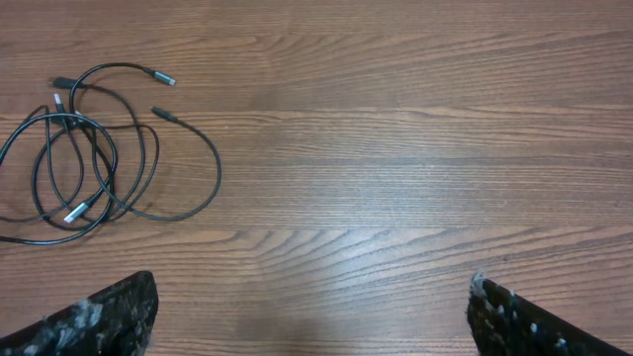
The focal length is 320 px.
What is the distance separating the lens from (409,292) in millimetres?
367

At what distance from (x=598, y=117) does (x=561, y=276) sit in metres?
0.224

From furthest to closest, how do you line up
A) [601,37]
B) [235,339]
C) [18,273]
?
1. [601,37]
2. [18,273]
3. [235,339]

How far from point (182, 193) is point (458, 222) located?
343 millimetres

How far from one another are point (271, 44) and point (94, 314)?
1.500 feet

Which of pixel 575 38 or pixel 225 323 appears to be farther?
pixel 575 38

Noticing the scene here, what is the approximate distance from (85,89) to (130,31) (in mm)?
110

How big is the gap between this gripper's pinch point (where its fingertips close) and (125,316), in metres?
0.050

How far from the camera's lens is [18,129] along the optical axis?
413 millimetres

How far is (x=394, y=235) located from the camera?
0.385 m

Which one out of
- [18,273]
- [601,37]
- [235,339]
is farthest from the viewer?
[601,37]

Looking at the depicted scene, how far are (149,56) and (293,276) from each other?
373 millimetres

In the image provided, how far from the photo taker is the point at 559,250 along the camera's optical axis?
1.237ft

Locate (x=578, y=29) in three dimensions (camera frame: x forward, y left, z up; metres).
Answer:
(0.467, -0.382, 0.219)

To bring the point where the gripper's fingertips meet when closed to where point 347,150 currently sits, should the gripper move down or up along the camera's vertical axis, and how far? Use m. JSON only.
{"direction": "up", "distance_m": 0.069}

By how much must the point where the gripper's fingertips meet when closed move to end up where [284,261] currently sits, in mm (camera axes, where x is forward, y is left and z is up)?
(283, 38, -64)

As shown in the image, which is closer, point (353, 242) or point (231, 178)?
point (353, 242)

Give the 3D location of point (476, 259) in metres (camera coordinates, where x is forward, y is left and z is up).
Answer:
(0.376, -0.186, -0.095)

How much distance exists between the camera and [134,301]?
8.4 centimetres

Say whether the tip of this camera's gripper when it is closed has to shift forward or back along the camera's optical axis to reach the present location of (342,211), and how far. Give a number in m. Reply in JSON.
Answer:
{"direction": "forward", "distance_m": 0.299}

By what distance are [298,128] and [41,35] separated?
42.1cm

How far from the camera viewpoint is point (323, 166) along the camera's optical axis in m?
0.411

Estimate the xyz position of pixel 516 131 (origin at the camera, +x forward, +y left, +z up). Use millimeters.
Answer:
(422, -263, 63)

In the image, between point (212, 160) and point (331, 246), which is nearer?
point (331, 246)

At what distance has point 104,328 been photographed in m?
0.073

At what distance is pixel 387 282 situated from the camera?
37.0cm

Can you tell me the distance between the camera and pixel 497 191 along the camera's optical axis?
399 mm
